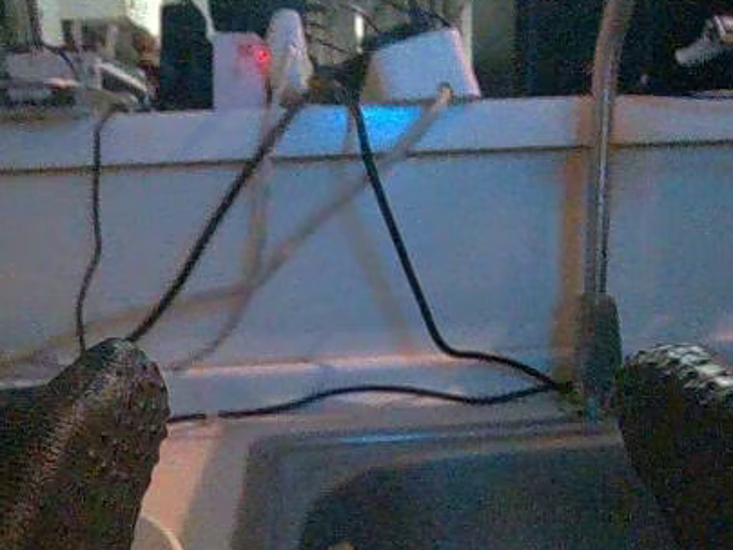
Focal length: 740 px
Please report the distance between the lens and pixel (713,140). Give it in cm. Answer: 56.3 cm
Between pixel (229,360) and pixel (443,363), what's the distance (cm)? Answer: 16.7 cm
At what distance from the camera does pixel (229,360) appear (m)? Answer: 0.568 m
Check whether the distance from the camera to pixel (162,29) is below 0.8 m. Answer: Yes
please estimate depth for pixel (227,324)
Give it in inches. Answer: 22.0 in
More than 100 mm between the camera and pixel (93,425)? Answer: No
